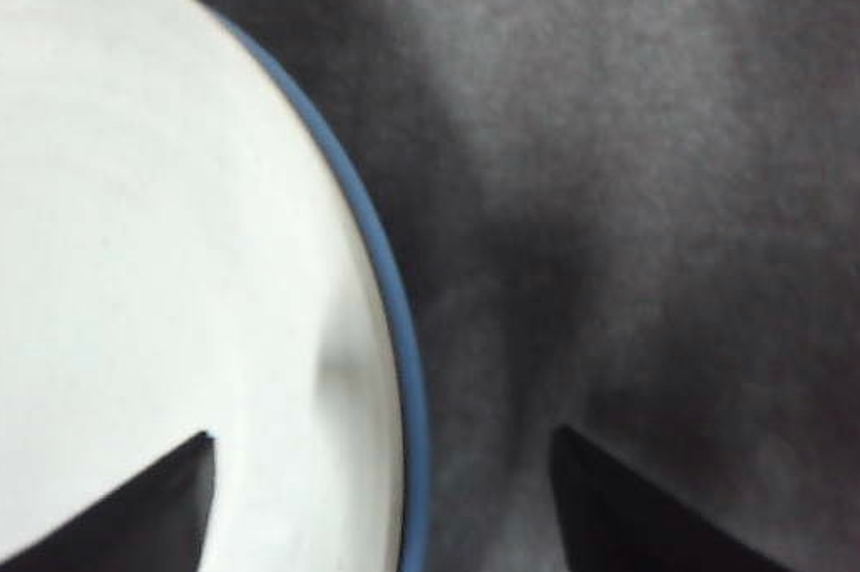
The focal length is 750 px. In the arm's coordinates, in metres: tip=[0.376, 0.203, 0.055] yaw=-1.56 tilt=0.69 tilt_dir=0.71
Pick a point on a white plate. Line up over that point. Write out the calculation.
White plate: at (101, 255)
Where the gripper would land: (385, 454)
Error right in the picture ~ -0.074 m
Error up in the picture ~ 0.039 m
Picture right, in the arm's axes = (cos(yaw), sin(yaw)) = (cos(-1.56), sin(-1.56)) = (0.011, -1.000)
Picture up, in the arm's axes = (-sin(yaw), cos(yaw)) = (1.000, 0.011)
Move = error right * picture right + error up * picture up = -0.074 * (0.011, -1.000) + 0.039 * (1.000, 0.011) = (0.038, 0.074) m
New position = tip + move = (0.376, 0.203) + (0.038, 0.074) = (0.414, 0.277) m
Length of the move = sqrt(0.038**2 + 0.074**2) = 0.083 m
Already lined up (within 0.02 m)? 0.083 >= 0.02, so no
